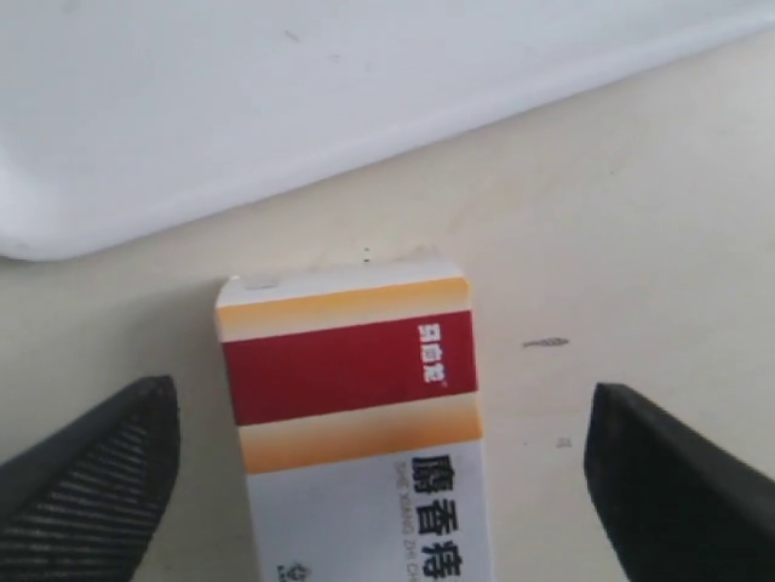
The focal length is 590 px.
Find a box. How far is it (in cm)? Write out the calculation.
Pixel: (351, 364)
Opposite edges: (240, 439), (480, 418)
Apparent size = √((480 − 240)² + (439 − 418)²) = 241 px
Real size ≈ 5.6 cm
Distance from the camera = focal length × real size ÷ apparent size = 590 × 5.6 ÷ 241 = 13.7 cm
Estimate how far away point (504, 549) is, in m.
0.184
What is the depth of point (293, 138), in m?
0.155
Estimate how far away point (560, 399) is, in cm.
17.8
